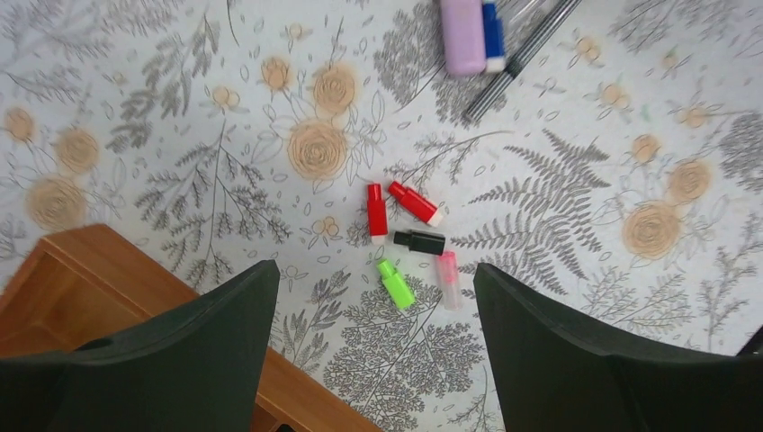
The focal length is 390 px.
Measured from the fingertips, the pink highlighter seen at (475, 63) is 0.15 m away.
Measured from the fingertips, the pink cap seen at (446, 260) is 0.12 m away.
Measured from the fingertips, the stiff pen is 0.15 m away.
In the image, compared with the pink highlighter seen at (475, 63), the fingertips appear lower.
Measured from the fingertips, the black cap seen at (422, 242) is 0.11 m away.
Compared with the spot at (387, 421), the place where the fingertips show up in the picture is higher.
